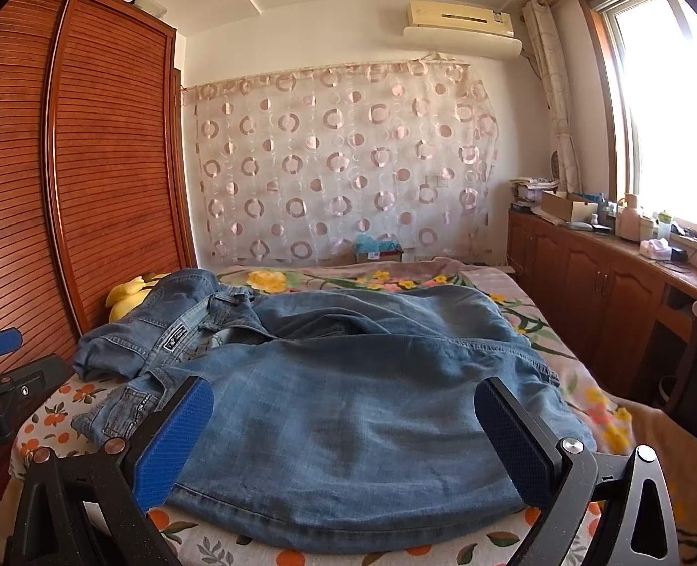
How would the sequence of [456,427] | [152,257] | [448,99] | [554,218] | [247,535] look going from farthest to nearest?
[448,99] → [554,218] → [152,257] → [456,427] → [247,535]

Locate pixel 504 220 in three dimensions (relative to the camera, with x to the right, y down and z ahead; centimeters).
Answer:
(113.9, -46.1, 204.9)

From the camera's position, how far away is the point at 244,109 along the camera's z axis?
190.4cm

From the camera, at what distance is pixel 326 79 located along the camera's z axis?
181.6 centimetres

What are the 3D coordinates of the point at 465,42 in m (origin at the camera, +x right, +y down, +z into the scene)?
(0.794, -1.635, 1.528)

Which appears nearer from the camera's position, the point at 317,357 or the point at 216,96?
the point at 317,357

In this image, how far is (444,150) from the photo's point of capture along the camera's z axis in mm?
1921

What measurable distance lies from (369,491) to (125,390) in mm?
261

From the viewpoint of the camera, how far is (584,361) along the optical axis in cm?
116.2

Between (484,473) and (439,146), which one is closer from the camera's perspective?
(484,473)

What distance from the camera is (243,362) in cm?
34.4

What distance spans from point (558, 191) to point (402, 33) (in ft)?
4.992

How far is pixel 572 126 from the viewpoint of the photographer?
146.8 cm

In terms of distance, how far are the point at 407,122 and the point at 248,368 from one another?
2.026 metres

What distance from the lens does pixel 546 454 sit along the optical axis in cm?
5.9

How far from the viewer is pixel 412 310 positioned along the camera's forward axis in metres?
0.464

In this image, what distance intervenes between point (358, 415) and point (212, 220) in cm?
227.0

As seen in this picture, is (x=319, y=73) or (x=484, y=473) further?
(x=319, y=73)

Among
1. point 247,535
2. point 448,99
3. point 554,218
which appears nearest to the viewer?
point 247,535

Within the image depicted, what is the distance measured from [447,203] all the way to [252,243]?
143.5 cm

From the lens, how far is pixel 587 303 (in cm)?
118.1

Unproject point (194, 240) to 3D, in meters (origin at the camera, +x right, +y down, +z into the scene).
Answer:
(-1.226, -0.343, 2.261)

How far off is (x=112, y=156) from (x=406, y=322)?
1122 millimetres
